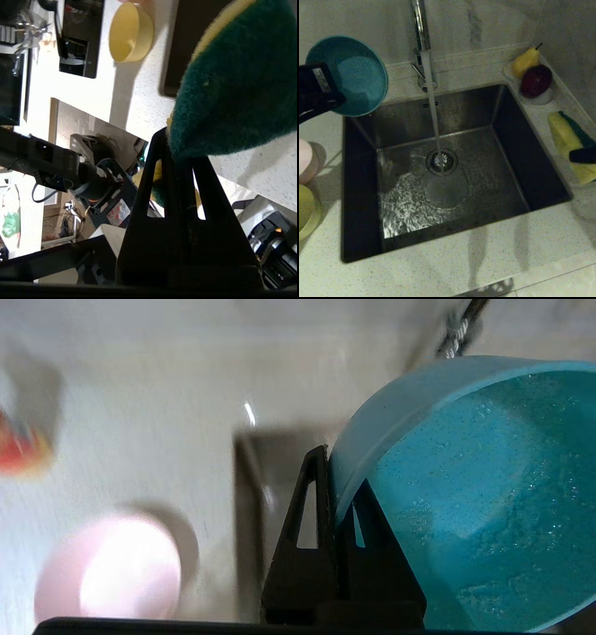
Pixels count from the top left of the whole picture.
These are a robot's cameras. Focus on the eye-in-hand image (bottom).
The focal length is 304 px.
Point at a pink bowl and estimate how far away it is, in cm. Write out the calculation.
Location: (109, 572)
Opposite edges: (43, 569), (180, 564)
Apparent span = sqrt((180 - 43)^2 + (569 - 564)^2) = 137 px
Real span: about 14.8 cm
Distance = focal length * real span / apparent span = 304 * 14.8 / 137 = 32.8 cm
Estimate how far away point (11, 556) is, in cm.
33.1
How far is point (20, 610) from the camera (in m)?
0.310
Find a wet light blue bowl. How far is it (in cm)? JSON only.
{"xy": [470, 494], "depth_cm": 16.2}
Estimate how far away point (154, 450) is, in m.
0.390
